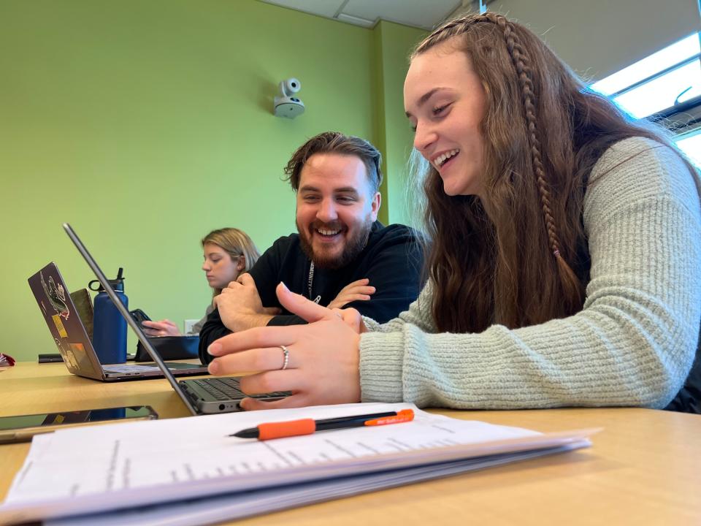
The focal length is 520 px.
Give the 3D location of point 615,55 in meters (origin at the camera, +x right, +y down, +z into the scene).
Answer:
(1.05, -0.82, 2.07)

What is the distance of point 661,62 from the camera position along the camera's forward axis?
1958mm

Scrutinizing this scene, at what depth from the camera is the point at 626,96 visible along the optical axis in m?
2.12

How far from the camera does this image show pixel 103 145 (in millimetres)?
2650

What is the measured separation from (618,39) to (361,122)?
155cm

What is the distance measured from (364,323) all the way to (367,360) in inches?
12.7

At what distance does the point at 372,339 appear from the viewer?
59 cm

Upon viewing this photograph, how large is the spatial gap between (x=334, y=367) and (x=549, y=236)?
1.42 feet

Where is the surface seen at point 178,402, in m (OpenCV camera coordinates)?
(-0.22, 0.18, 0.68)

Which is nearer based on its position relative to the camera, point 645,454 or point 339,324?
point 645,454

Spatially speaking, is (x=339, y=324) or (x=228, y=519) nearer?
(x=228, y=519)

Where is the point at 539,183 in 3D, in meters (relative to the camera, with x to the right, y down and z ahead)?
(0.31, -0.13, 0.84)

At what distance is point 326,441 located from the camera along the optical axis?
35cm

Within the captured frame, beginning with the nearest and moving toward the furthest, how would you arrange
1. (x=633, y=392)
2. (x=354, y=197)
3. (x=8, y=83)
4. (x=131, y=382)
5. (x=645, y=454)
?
(x=645, y=454) → (x=633, y=392) → (x=131, y=382) → (x=354, y=197) → (x=8, y=83)

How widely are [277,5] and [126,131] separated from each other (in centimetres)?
119

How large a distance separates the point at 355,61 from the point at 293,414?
10.3 ft

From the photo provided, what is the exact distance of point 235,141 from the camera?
9.61 feet

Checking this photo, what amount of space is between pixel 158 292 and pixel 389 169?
1.48 meters

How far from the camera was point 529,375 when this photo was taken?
54 cm

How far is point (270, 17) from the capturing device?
10.2ft

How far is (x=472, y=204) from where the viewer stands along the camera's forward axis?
110 centimetres

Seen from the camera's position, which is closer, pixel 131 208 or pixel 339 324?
pixel 339 324

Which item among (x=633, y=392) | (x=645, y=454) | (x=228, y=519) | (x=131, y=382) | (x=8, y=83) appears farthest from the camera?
(x=8, y=83)
